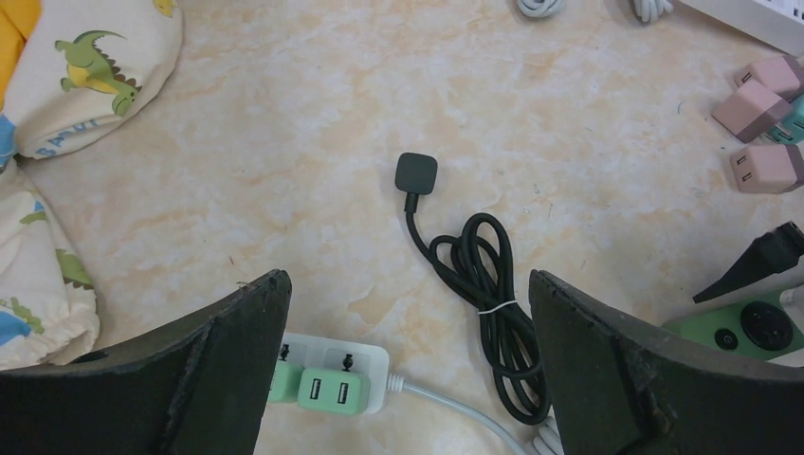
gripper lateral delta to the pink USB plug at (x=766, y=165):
Right: 12.8 inches
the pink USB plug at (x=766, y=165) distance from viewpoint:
14.5 inches
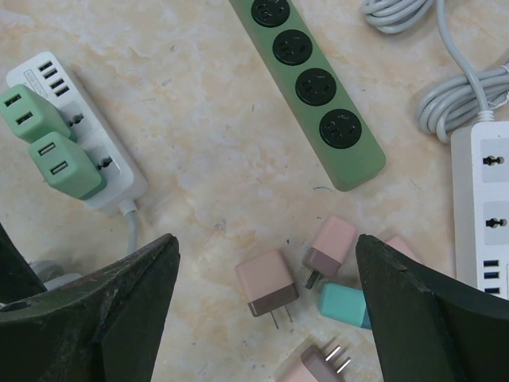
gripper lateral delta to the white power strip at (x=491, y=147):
Right: 6.8 inches
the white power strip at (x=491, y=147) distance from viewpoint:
10.6 inches
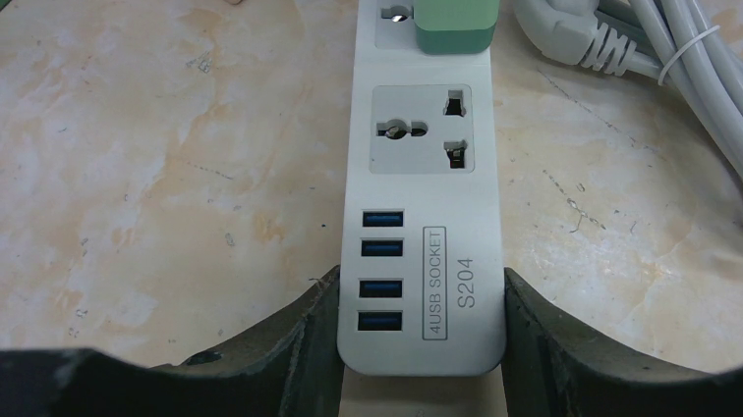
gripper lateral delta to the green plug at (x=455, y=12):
Right: 0.4 inches
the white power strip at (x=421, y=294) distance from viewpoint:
4.8 inches
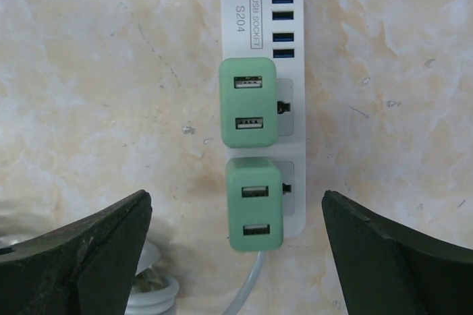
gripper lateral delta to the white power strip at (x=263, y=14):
Right: 0.6 inches
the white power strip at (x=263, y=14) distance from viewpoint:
6.6 inches
